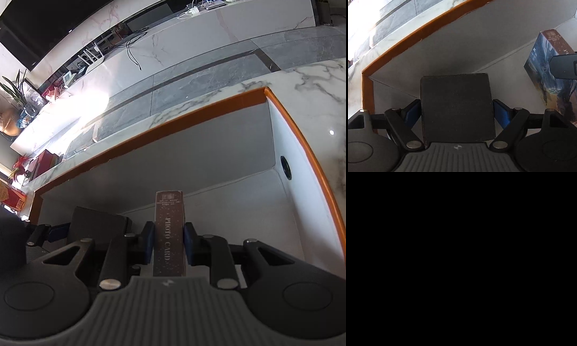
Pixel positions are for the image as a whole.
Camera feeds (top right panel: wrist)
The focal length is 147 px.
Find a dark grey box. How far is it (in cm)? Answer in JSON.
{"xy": [457, 106], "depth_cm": 12.4}
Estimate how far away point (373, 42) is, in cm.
116.3
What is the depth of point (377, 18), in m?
1.317
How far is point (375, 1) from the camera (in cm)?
125.7
